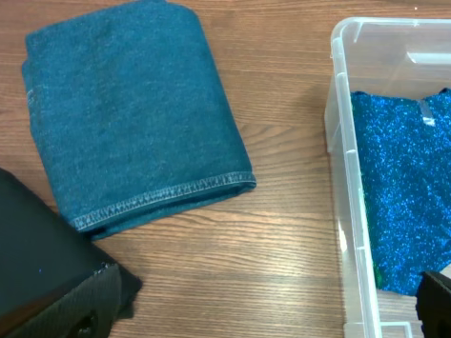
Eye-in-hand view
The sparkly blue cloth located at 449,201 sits 0.31 meters from the gripper's fingertips.
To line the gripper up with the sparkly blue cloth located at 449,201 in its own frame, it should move 0.20 meters right and 0.10 meters down.
